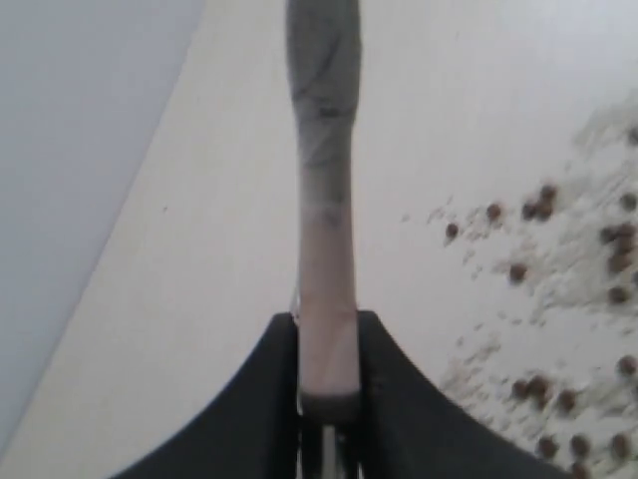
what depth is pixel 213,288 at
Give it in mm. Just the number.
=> 367
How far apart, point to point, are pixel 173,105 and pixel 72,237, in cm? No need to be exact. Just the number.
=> 16
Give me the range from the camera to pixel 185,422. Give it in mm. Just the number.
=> 328
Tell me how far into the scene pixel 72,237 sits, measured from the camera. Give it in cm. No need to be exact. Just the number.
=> 43
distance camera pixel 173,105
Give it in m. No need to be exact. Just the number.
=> 0.50
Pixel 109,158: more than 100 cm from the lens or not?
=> No
